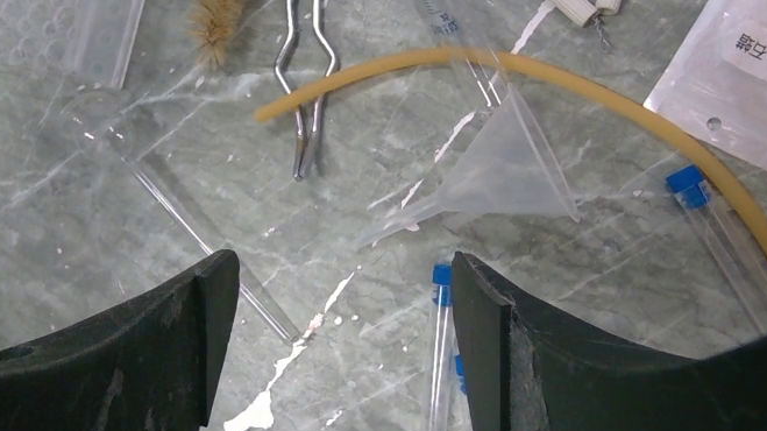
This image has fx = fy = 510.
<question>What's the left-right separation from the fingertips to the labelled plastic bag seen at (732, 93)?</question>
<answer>Looks like 16.9 centimeters to the right.</answer>
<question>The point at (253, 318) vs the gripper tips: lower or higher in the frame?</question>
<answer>The point at (253, 318) is lower in the frame.</answer>
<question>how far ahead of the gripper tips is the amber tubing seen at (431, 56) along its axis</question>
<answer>Looks like 13.7 centimeters.</answer>
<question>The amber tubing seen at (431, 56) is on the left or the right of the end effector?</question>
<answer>Confirmed: right.</answer>
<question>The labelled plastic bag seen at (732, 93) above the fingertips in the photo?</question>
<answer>Yes.</answer>
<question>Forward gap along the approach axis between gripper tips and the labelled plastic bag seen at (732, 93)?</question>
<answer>About 9.9 centimeters, forward only.</answer>
